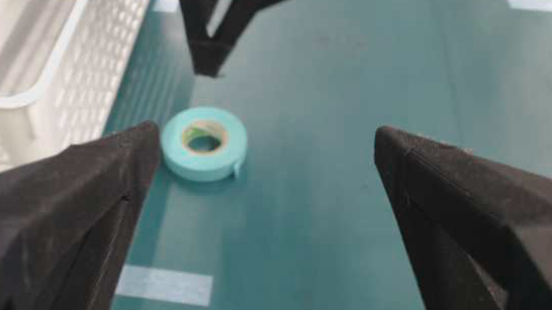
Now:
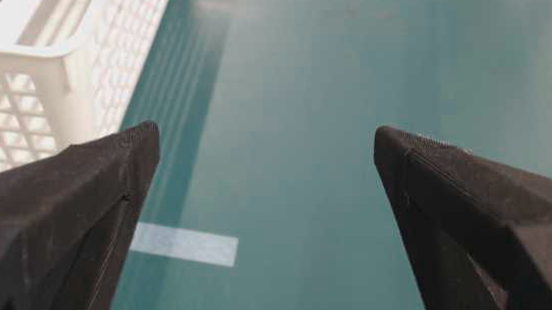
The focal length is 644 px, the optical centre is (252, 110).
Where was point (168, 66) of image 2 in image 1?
[139, 100]
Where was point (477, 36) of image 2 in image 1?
[448, 59]
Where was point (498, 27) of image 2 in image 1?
[468, 49]
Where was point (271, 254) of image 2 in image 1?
[247, 292]
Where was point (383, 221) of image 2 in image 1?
[359, 252]
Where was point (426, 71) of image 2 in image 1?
[398, 96]
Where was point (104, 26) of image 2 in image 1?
[70, 69]
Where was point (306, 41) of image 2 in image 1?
[278, 70]
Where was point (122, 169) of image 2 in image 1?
on the gripper
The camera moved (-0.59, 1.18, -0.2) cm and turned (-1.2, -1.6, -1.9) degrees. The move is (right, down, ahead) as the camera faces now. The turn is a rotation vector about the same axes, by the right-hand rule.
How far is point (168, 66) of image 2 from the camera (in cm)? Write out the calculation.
Match in image 1: (139, 100)
Lens distortion: small
Without the rotation = (139, 100) rotated by (1.2, 1.6, 1.9) degrees = (158, 83)
Shift in y = 83 - 66 = 17 px
Pixels from centre = 83 - 110 = -27 px
Depth = (focal length * move down - pixels from centre * move ahead) / shift = (644 * 1.18 - (-27) * (-0.2)) / 17 = (759.92 - 5.4) / 17 = 754.52 / 17 = 44.4 cm
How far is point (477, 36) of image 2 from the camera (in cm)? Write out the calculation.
Match in image 1: (448, 59)
Lens distortion: small
Without the rotation = (448, 59) rotated by (1.2, 1.6, 1.9) degrees = (470, 52)
Shift in y = 52 - 36 = 16 px
Pixels from centre = 52 - 110 = -58 px
Depth = (focal length * move down - pixels from centre * move ahead) / shift = (644 * 1.18 - (-58) * (-0.2)) / 16 = (759.92 - 11.6) / 16 = 748.32 / 16 = 46.8 cm
